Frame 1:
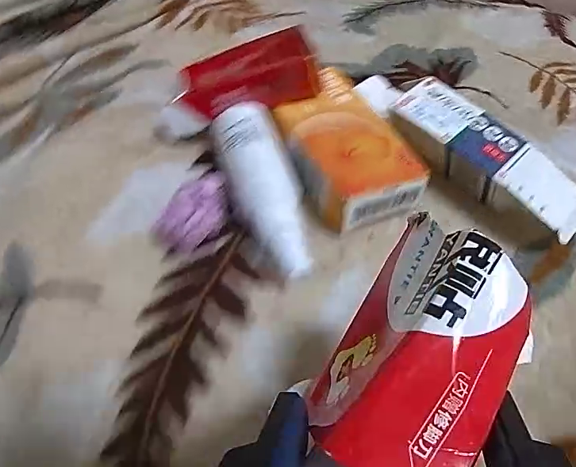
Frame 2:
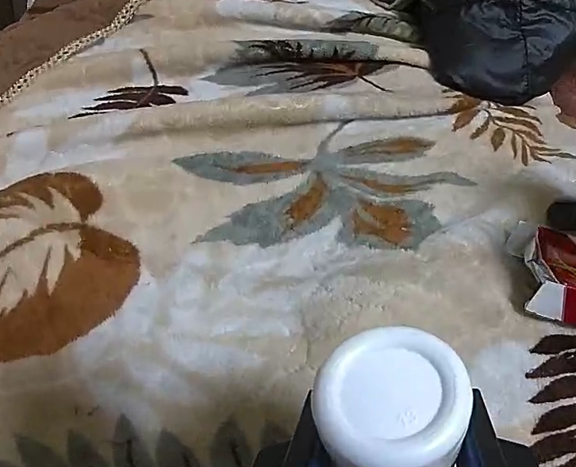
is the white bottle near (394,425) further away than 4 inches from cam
No.
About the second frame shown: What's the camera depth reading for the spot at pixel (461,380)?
3.2 inches.
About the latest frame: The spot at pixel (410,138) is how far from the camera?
12.6 inches.
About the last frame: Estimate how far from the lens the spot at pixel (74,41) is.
15.4 inches.
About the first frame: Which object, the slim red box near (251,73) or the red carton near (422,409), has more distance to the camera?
The slim red box.
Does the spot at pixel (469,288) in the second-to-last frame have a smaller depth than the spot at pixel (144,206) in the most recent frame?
Yes.
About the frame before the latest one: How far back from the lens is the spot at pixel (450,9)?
17.7 inches.
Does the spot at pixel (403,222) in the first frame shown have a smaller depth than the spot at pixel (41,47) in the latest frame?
Yes.
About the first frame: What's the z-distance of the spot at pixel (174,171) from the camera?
9.8 inches.
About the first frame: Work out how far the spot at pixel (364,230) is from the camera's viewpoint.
9.1 inches.
